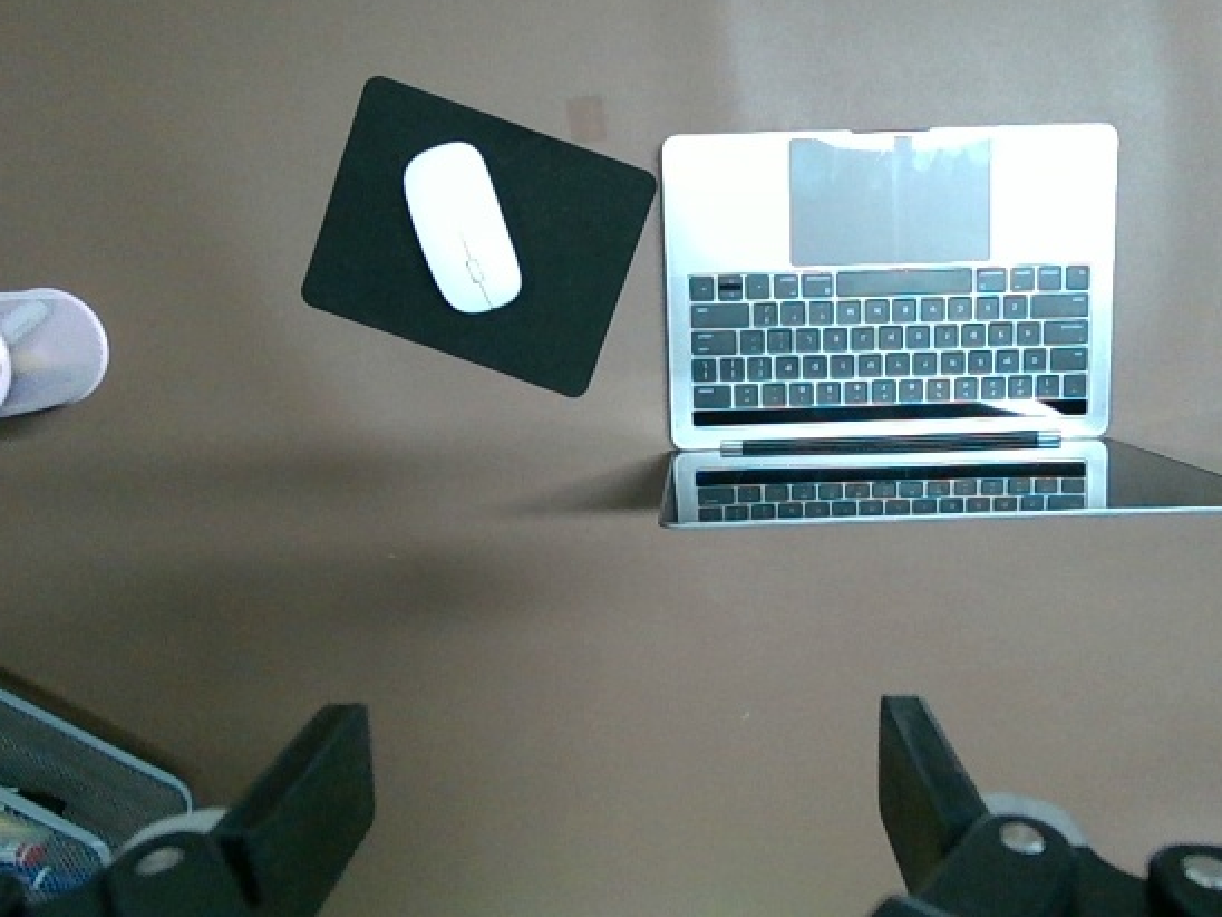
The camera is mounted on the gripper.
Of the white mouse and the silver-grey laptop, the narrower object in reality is the white mouse.
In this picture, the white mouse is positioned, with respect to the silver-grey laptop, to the left.
